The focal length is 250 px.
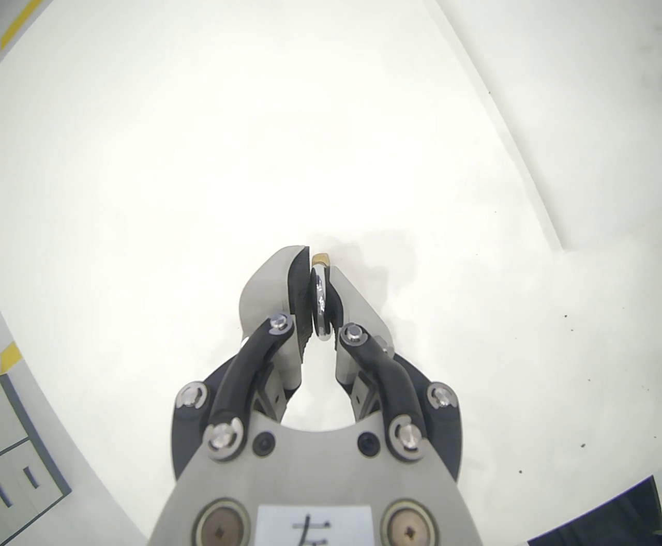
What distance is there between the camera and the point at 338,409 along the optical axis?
0.586 feet

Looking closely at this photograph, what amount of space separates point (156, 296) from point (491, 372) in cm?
24.8

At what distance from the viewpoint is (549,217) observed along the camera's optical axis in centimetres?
14.5

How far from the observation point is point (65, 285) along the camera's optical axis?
0.196 meters

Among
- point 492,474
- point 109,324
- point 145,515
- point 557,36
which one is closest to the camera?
point 557,36

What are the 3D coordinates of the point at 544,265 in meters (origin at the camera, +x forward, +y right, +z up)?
(0.149, 0.141, 0.005)

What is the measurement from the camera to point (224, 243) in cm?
17.3

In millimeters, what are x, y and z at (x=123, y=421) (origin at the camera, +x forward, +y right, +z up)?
(207, -177, -132)

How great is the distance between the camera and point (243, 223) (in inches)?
6.69

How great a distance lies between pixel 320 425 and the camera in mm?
182

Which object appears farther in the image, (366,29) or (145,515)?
(145,515)

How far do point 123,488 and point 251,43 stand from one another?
0.397m

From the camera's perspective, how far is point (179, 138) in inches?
6.61

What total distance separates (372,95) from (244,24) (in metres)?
0.099

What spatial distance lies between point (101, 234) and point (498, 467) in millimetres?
351

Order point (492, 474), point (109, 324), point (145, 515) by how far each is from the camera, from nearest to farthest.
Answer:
1. point (492, 474)
2. point (109, 324)
3. point (145, 515)

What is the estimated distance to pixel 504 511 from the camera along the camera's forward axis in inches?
6.85

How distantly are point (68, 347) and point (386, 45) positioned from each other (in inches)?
13.48

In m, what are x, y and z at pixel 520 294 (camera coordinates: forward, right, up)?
(0.153, 0.128, -0.014)

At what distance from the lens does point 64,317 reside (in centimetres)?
20.1

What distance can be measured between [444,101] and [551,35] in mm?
82

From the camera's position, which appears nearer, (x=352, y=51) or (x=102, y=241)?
(x=352, y=51)

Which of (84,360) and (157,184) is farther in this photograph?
(84,360)
